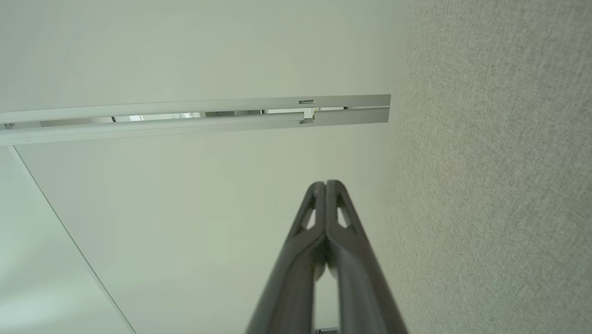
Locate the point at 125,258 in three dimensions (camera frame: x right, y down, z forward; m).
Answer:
(-0.576, 0.312, 1.050)

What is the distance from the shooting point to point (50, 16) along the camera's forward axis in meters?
0.646

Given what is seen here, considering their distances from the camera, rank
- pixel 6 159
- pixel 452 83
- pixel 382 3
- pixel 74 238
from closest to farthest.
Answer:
1. pixel 452 83
2. pixel 382 3
3. pixel 6 159
4. pixel 74 238

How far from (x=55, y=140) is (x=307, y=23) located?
2.303 ft

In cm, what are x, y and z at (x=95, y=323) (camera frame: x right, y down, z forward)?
(-80.6, 63.2, 124.0)

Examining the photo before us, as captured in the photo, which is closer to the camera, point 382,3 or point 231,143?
point 382,3

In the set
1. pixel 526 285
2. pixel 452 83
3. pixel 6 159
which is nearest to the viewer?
pixel 526 285

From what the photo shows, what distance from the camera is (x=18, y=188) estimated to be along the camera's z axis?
0.871m

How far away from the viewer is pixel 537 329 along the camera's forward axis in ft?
0.520

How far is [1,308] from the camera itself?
3.847 ft

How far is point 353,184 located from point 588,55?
0.759m

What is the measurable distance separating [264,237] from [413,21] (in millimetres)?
820

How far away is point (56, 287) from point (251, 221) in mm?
777

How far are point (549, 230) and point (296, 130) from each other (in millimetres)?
665

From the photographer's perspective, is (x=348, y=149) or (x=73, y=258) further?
(x=73, y=258)

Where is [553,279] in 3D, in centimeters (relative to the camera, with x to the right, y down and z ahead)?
(13.4, 5.9, 14.6)

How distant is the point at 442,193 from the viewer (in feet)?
0.836

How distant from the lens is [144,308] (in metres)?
1.210

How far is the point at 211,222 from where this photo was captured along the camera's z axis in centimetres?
96.3

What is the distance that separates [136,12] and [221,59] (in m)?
0.191

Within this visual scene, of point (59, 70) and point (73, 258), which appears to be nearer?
point (59, 70)

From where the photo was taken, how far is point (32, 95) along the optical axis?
741 mm

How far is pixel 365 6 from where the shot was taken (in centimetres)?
62.8
